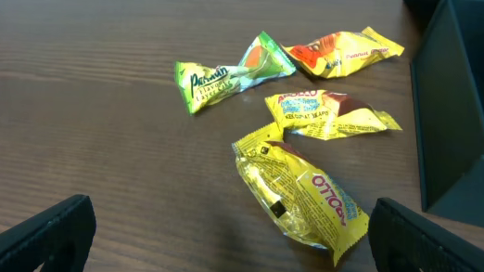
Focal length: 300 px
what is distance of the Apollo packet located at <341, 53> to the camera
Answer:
Estimated at 31.1 centimetres.
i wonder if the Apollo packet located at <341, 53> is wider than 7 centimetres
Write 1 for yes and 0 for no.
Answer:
0
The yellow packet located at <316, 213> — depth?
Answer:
I'd estimate 19.9 centimetres.
